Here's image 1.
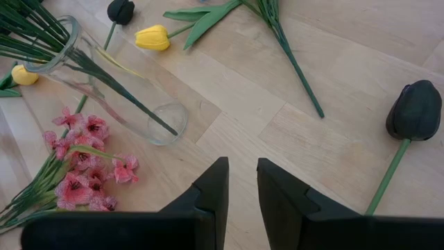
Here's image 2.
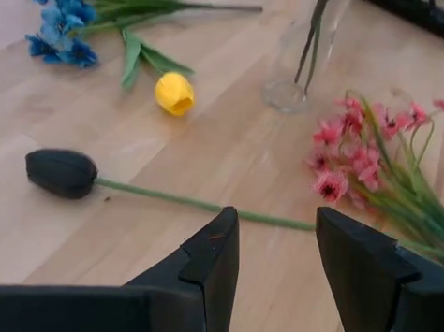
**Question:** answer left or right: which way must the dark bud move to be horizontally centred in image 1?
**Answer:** left

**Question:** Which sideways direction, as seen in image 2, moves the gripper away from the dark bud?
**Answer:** right

